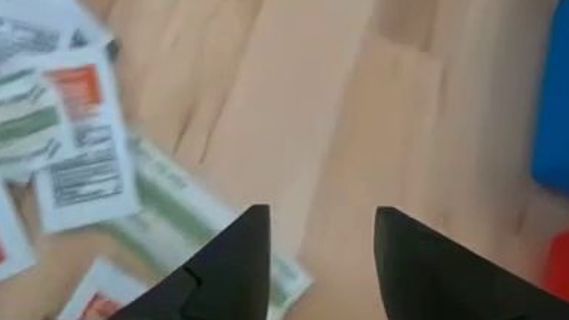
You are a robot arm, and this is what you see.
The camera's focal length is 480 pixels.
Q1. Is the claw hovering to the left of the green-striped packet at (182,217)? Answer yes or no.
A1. no

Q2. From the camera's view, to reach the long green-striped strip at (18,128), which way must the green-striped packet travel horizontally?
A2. left

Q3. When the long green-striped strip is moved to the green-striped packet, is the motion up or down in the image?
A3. down

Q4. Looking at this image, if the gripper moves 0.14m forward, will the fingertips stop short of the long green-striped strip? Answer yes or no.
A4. no

